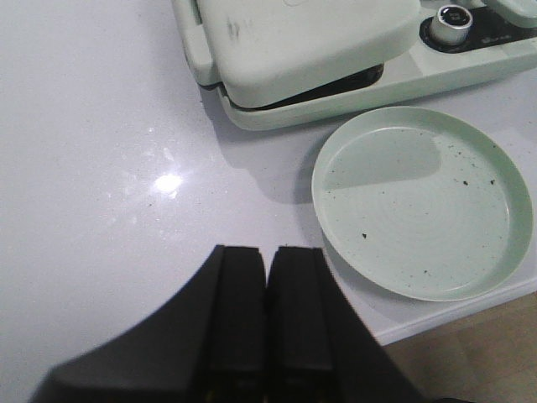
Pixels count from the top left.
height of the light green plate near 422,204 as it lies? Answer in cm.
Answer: ~1.7 cm
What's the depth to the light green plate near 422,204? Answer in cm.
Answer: ~36.5 cm
